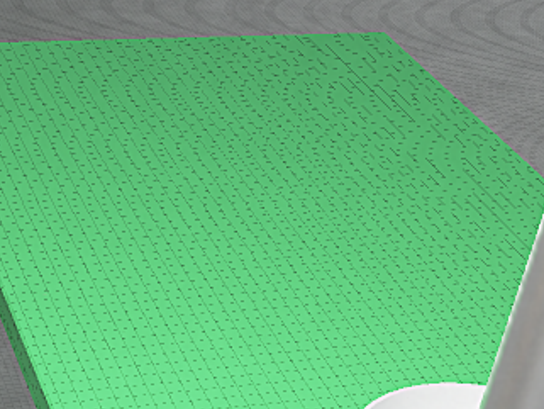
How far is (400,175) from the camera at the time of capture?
1.462 metres

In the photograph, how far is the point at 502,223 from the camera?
139.6 cm

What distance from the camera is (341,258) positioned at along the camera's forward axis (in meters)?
1.305

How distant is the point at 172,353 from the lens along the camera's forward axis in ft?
3.758

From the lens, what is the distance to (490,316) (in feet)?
4.087
